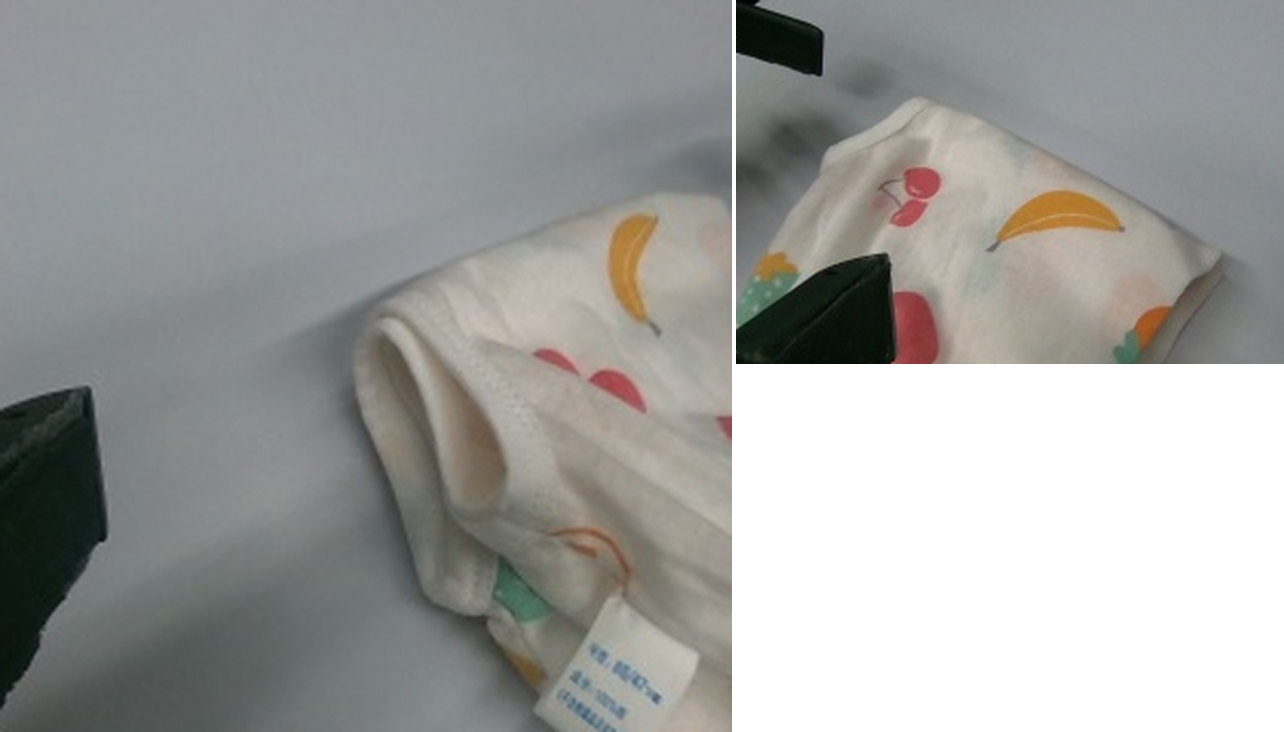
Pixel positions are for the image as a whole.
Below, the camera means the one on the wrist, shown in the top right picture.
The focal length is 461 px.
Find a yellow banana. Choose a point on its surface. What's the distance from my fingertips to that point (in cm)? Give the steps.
Where the fingertips would meet: at (1107, 270), depth ≈ 11.2 cm
Yellow banana: at (1054, 214), depth ≈ 15.5 cm
Forward = object depth - fingertip depth = 15.5 - 11.2 = 4.3 cm
Right of the fingertips ≈ -1.4 cm
Down from the fingertips ≈ -1.6 cm
Distance = √(forward² + right² + down²) = √(4.3² + (-1.4)² + (-1.6)²) = 4.8 cm
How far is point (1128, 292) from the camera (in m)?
0.132
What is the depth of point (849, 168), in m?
0.179
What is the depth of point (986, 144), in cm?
17.8
